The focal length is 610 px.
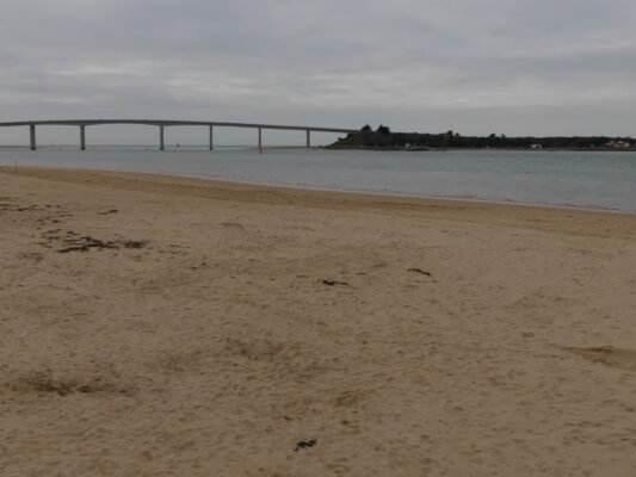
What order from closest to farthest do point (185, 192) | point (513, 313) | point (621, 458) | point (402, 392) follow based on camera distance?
point (621, 458), point (402, 392), point (513, 313), point (185, 192)

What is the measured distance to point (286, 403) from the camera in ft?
18.3

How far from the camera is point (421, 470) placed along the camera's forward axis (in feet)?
14.8

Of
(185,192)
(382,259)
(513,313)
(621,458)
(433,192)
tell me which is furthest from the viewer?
(433,192)

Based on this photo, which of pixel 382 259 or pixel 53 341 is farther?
pixel 382 259

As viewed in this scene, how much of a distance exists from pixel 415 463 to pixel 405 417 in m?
0.74

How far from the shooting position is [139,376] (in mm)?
6055

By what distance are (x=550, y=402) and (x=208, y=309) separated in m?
4.53

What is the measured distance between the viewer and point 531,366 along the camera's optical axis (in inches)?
260

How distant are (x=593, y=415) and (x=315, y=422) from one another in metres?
2.44

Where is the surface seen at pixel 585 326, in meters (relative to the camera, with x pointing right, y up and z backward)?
(3.43, -1.13, -8.10)

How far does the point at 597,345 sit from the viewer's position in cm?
734

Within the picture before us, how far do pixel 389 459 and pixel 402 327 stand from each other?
3298 millimetres

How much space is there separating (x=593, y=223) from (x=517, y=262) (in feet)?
29.8

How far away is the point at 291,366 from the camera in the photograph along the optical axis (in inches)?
254

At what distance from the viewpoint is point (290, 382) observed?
6.05m

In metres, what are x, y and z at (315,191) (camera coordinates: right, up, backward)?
(-0.15, 2.64, -34.10)

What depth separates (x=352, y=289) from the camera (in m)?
9.68

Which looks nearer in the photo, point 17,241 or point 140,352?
point 140,352

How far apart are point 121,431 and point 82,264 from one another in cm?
643

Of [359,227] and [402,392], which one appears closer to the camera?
[402,392]

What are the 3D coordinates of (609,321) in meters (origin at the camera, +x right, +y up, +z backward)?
(3.82, -1.09, -8.30)

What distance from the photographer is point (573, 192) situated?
1504 inches
